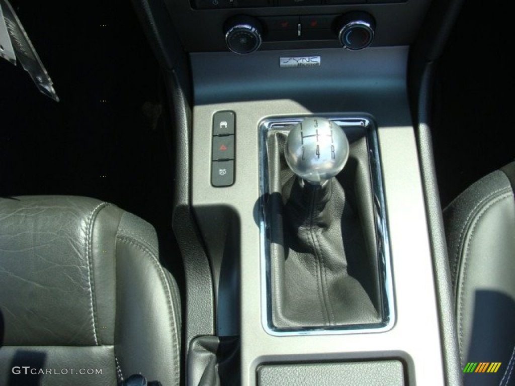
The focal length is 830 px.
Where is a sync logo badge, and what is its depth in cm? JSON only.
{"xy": [299, 61], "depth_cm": 90.3}
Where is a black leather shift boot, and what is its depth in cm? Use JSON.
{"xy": [321, 247], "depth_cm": 86.4}
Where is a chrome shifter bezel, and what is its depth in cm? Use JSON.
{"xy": [379, 231], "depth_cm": 84.5}
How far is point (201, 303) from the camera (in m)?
0.908
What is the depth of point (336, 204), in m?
0.886
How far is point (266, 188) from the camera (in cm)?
86.5
